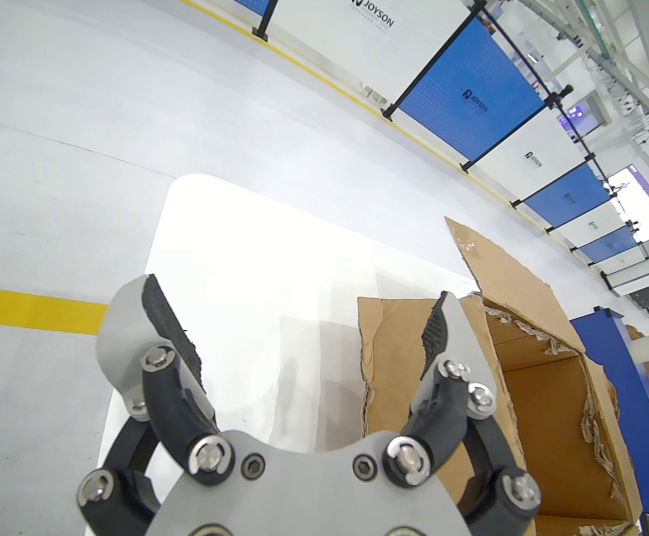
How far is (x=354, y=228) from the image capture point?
163.0cm

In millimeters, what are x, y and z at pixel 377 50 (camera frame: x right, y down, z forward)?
(467, -1916, 2373)

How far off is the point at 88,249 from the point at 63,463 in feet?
2.00

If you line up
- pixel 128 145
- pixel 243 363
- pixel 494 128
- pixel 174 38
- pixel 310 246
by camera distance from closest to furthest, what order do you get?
pixel 243 363, pixel 310 246, pixel 128 145, pixel 174 38, pixel 494 128

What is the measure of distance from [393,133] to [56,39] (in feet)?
8.41

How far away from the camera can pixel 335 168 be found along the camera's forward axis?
1.82 meters

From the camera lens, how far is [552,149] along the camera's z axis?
128.33 inches

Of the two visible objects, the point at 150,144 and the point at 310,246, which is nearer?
the point at 310,246

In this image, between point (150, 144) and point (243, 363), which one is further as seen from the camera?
point (150, 144)

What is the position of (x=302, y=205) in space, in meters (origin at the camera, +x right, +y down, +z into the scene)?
(-0.123, -0.340, 1.462)

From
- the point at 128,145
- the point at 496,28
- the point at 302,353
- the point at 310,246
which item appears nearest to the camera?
the point at 302,353

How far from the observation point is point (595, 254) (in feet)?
15.15

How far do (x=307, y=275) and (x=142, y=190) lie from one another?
0.97 meters

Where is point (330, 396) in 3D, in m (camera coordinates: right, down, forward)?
(0.007, 0.149, 0.299)

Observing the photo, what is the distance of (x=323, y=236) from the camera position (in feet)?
1.39

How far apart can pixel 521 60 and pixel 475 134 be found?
2.562ft

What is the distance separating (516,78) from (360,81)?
157.1 cm

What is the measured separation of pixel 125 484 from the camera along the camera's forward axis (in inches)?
2.48

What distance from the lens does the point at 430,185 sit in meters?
2.63

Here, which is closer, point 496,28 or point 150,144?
point 150,144

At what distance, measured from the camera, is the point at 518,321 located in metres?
0.33

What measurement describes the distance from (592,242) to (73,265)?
6.46 m

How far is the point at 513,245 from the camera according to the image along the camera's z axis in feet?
10.33
